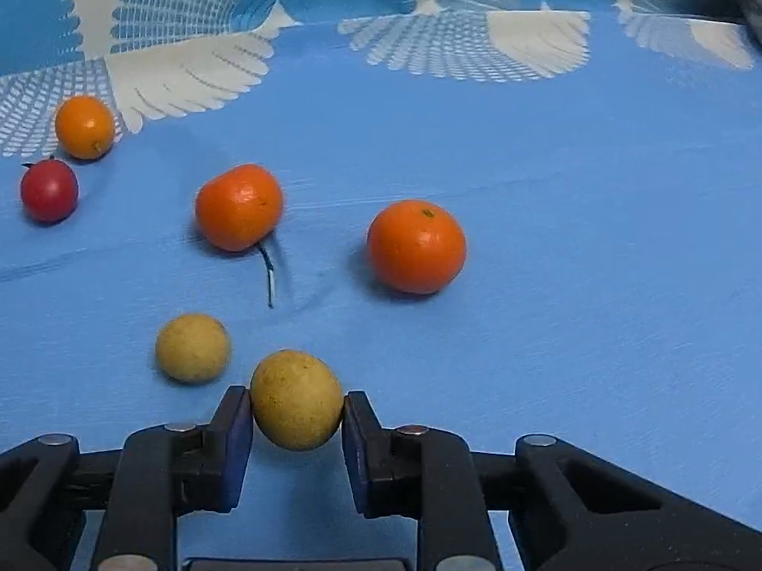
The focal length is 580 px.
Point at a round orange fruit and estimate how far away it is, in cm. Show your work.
Position in the image: (417, 242)
Edges: (367, 247), (466, 247)
Apparent span = 466 - 367 = 99 px
Physical span ≈ 3.8 cm
Distance = focal length * physical span / apparent span = 580 * 3.8 / 99 = 22.3 cm
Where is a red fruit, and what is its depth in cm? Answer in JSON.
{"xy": [50, 183], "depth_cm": 25.8}
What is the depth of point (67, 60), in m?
0.406
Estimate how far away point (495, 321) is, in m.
0.209
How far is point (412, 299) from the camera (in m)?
0.220
